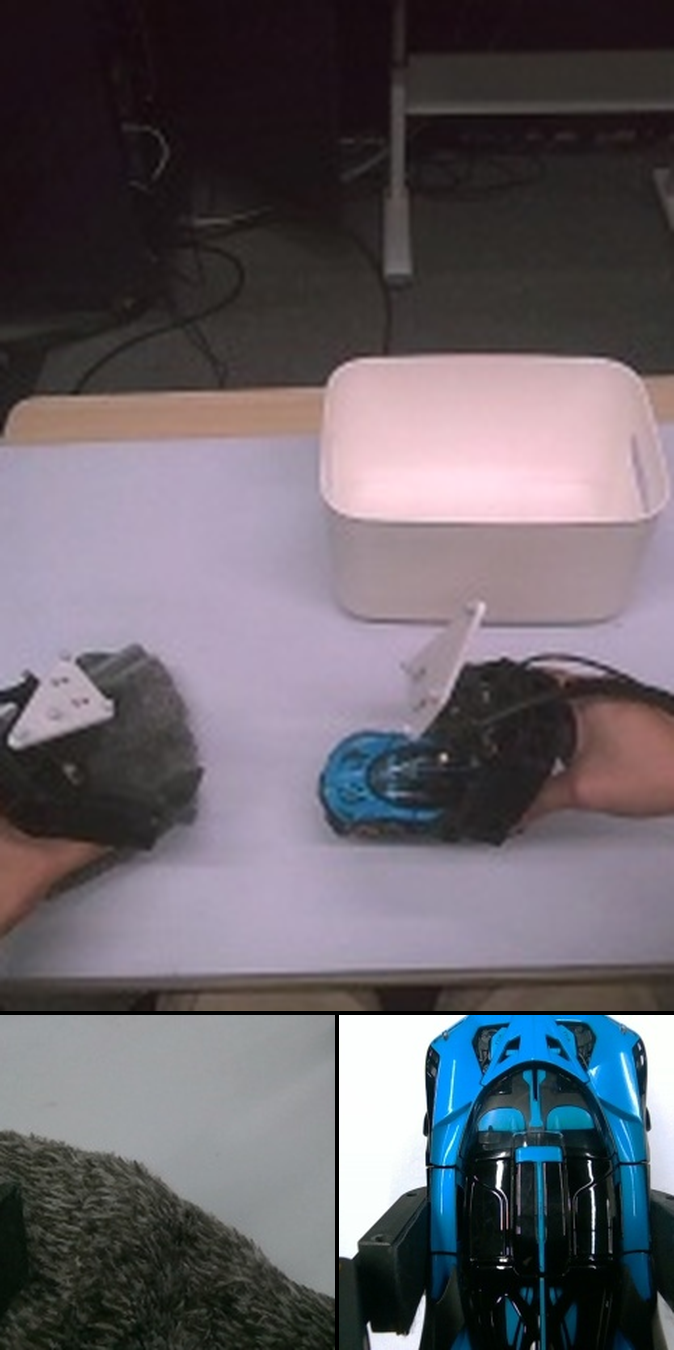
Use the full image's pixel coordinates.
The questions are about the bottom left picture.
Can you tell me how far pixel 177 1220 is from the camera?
124 mm

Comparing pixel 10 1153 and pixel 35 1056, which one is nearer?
pixel 10 1153

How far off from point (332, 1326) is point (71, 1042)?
7.25 inches

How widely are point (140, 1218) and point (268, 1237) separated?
0.200 ft

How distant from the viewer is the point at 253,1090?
200mm

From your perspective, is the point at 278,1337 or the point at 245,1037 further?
the point at 245,1037

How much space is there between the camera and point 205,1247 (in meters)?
0.126

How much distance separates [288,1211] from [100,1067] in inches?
4.60

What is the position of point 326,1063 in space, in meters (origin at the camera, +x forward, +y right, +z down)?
(0.210, 0.082, -0.061)

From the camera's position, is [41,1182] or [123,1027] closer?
[41,1182]

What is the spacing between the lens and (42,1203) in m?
0.120

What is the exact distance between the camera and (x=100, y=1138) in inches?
7.25

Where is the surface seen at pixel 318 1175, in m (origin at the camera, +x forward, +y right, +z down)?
(0.172, 0.063, -0.003)

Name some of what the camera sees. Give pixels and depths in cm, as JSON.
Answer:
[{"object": "grey cloth", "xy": [138, 1285], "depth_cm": 11.1}]

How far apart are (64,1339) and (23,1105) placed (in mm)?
126

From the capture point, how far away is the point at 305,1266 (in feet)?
0.494

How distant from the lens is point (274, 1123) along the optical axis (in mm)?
188

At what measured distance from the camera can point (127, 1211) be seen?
0.120 m
